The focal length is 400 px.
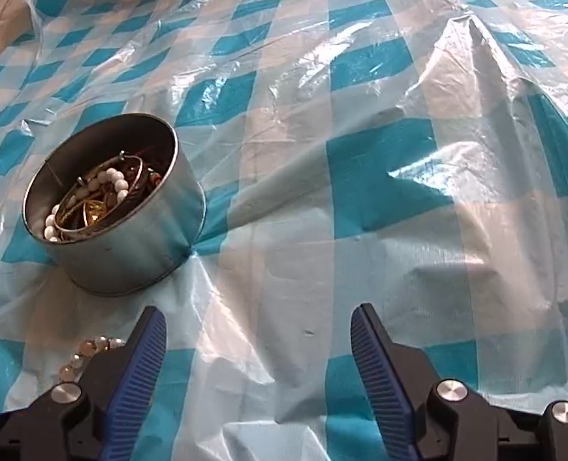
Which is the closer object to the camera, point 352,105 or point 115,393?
point 115,393

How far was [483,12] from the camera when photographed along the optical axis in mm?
265

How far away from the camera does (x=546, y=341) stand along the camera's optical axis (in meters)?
0.116

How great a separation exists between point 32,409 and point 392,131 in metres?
0.183

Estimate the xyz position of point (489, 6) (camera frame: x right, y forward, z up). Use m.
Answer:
(0.184, 0.278, 0.193)

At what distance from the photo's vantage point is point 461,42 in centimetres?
20.8

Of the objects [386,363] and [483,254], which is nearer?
[386,363]

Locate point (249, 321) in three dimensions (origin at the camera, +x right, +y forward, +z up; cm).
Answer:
(-1.4, 16.6, -3.9)

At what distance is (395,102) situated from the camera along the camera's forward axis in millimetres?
196

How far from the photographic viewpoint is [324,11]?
1.122 feet

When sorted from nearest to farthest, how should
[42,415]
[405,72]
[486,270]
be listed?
[42,415]
[486,270]
[405,72]

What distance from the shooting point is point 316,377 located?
0.145m

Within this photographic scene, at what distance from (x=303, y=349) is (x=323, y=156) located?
0.097 meters

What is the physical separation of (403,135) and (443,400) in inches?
5.48

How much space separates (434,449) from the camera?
0.064 m

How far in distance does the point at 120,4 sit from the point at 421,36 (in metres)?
0.619

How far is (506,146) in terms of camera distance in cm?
16.0
